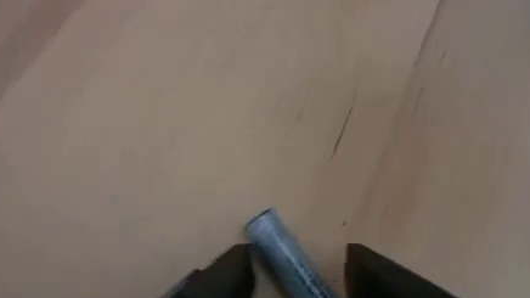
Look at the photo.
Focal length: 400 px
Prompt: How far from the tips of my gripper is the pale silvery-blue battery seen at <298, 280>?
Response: 0.7 in

